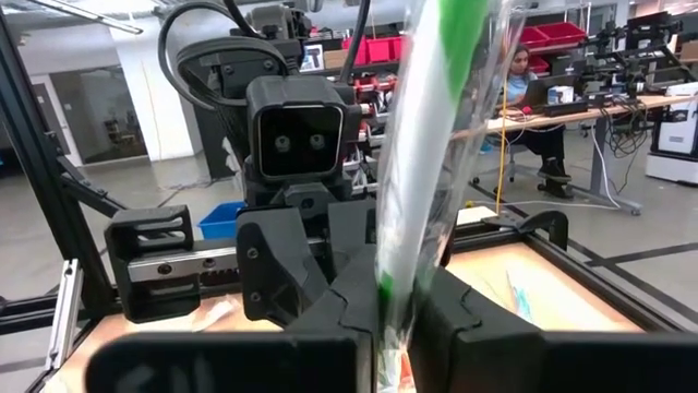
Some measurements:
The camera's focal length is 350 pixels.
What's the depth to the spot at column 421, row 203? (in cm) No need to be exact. 7 cm
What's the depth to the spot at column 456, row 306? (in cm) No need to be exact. 7 cm
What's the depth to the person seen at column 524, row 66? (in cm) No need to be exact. 305 cm
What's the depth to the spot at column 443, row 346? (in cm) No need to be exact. 6 cm
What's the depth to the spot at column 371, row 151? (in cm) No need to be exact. 217 cm
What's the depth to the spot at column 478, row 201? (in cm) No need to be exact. 301 cm
